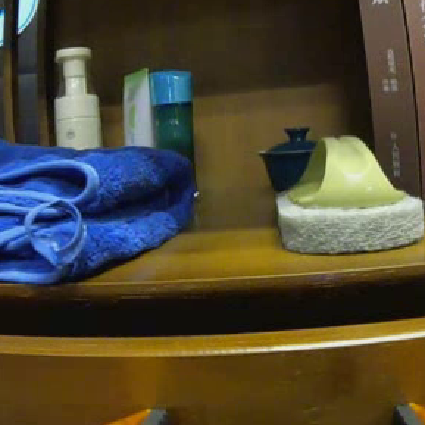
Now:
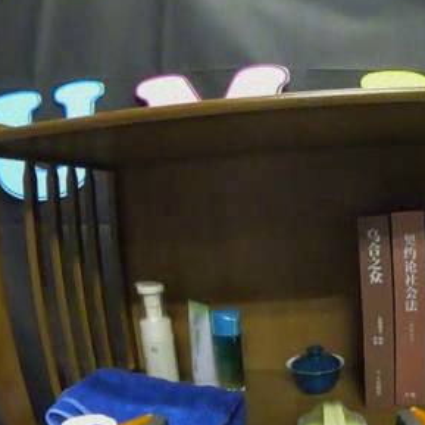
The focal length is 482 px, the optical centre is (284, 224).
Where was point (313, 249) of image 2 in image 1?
[291, 27]
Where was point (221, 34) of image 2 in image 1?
out of view
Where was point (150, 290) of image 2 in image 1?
[72, 54]
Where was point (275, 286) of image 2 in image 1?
[241, 74]
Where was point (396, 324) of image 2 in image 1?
[413, 62]
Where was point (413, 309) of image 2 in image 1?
out of view
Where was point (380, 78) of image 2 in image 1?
out of view
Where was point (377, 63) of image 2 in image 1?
out of view
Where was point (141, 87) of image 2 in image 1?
out of view
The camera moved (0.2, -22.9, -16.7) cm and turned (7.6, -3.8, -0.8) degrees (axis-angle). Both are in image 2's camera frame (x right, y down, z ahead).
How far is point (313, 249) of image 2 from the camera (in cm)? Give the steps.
Match in image 1: (291, 27)
Lens distortion: too large to triangulate
Depth by eye ≈ 70.1 cm
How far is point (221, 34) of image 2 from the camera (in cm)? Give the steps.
Match in image 1: out of view, so can't triangulate
Depth by eye ≈ 107.5 cm
